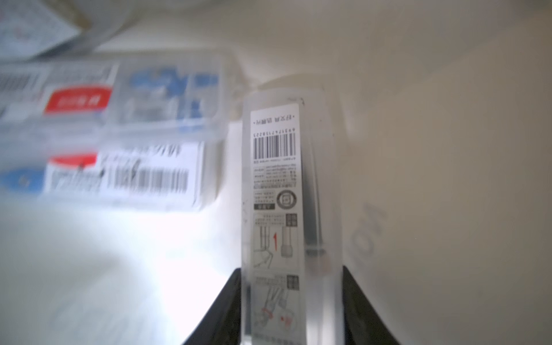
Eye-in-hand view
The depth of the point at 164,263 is 4.3 inches.
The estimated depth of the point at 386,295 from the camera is 4.4 inches.
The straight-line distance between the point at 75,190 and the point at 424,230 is 7.3 inches.
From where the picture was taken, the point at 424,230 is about 4.3 inches away.
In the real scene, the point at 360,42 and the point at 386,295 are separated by 5.3 inches, point to point.
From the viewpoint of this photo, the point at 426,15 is 4.2 inches away.
